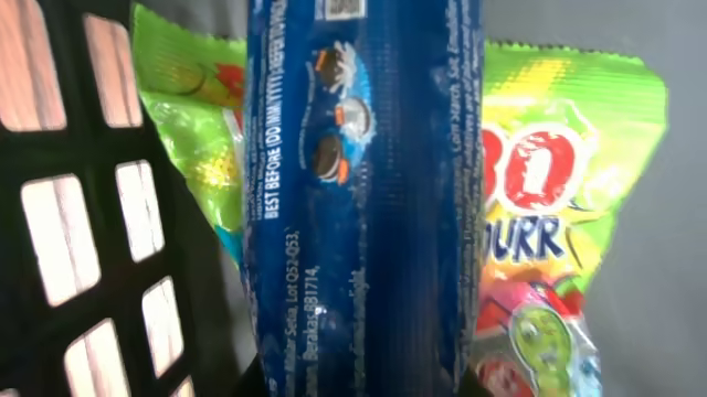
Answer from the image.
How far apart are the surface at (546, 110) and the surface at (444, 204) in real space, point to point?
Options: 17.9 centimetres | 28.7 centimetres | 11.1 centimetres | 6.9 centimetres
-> 6.9 centimetres
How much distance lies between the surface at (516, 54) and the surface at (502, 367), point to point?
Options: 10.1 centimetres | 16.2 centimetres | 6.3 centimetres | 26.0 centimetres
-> 10.1 centimetres
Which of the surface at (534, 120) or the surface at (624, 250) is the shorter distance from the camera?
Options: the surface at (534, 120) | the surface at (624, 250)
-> the surface at (534, 120)
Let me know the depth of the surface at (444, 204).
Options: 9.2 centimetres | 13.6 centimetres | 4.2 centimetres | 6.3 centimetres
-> 6.3 centimetres
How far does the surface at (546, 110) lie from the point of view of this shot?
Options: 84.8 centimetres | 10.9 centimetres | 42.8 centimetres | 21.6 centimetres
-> 10.9 centimetres
